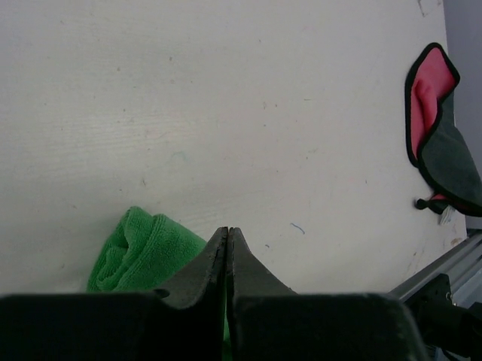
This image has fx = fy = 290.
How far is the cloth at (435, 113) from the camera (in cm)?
48.9
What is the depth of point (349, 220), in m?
0.368
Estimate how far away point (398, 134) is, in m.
0.439
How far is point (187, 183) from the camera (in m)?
0.248
